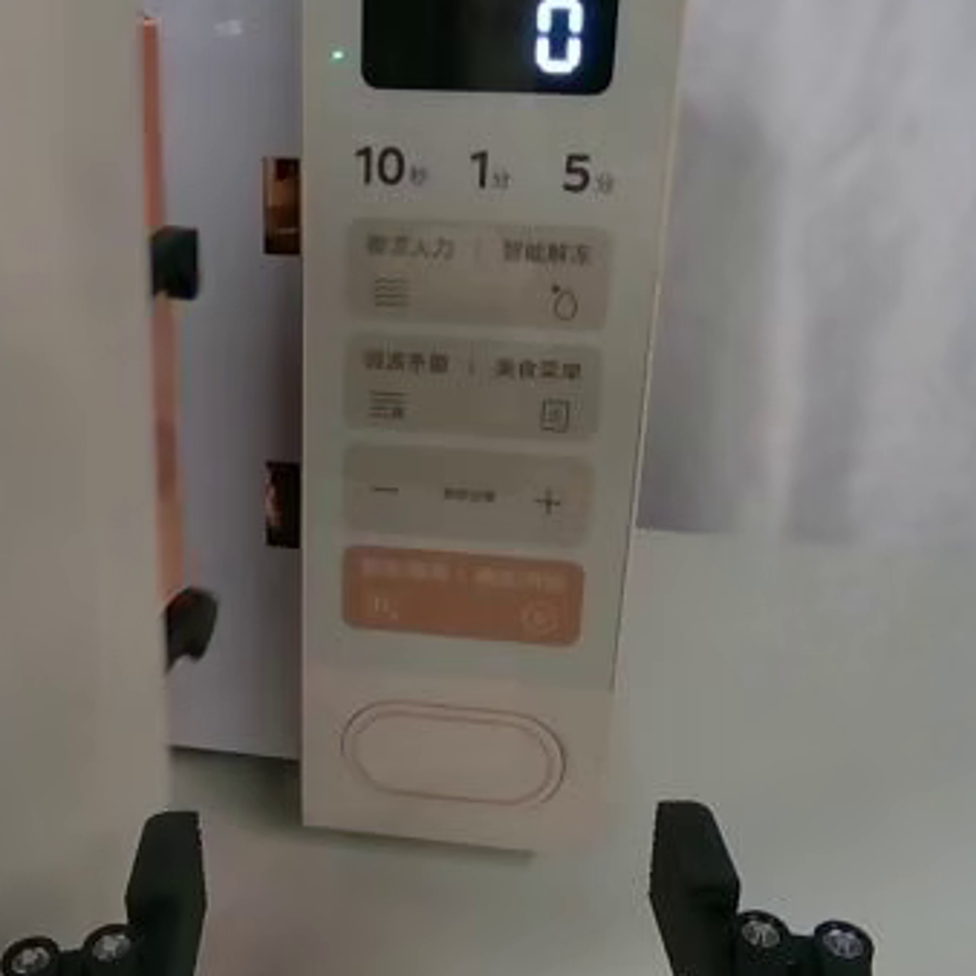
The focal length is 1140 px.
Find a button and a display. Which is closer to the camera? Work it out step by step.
Button: at (411, 746), depth ≈ 29.5 cm
Display: at (443, 30), depth ≈ 23.5 cm
Comparison: 23.5 < 29.5
Closer: display
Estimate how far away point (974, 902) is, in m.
0.311
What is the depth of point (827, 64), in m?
0.542
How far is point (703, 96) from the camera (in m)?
0.556
